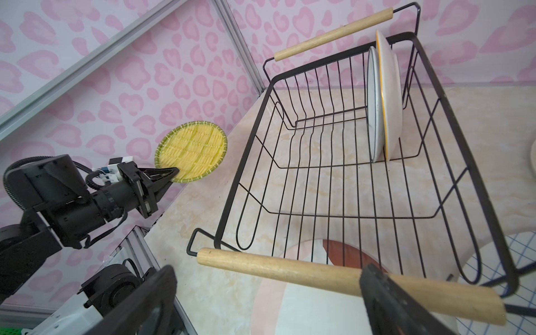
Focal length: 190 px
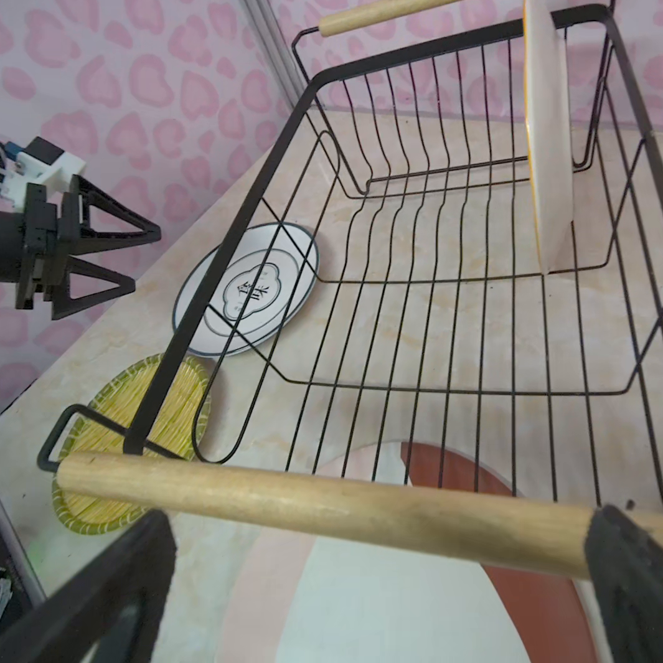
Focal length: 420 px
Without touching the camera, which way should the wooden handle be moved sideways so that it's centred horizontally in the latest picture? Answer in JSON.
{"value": "left"}
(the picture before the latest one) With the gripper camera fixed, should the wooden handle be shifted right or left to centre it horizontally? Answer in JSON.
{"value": "left"}
